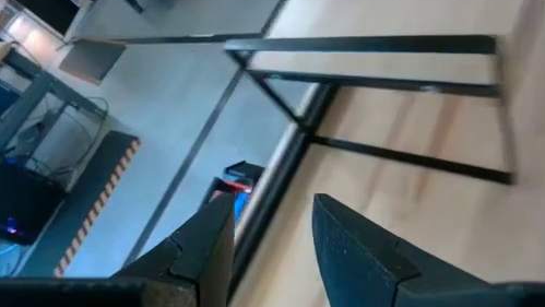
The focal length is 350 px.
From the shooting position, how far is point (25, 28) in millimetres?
3983

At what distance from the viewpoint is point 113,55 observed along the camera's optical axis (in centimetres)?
331.4

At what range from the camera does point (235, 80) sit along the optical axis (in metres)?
2.110

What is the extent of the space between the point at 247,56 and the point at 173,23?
2998mm

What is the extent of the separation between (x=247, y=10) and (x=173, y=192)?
1.375 meters

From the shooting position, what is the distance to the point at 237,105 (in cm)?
197.5

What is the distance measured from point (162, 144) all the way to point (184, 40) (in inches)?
39.28

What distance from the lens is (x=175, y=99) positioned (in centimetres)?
237.0

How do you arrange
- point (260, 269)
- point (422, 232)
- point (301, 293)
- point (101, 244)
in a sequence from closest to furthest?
point (422, 232), point (301, 293), point (260, 269), point (101, 244)

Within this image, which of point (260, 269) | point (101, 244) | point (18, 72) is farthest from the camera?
point (18, 72)

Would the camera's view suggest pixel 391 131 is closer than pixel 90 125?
Yes

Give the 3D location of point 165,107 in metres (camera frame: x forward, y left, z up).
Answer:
(2.393, 0.742, 0.317)

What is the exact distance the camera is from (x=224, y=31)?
246.9cm

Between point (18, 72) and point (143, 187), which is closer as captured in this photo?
point (143, 187)

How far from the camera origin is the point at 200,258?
0.213ft

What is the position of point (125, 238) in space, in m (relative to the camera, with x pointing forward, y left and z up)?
(1.926, 0.827, -0.477)

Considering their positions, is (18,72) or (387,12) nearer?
(387,12)

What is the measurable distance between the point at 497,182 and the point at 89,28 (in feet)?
16.041

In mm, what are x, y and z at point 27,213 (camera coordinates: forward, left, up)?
(2430, 1778, -438)

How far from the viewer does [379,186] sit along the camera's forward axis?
0.366 meters

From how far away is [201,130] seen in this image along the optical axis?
2.038 m

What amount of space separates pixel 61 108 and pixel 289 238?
3.069 metres

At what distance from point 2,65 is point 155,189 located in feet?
5.502
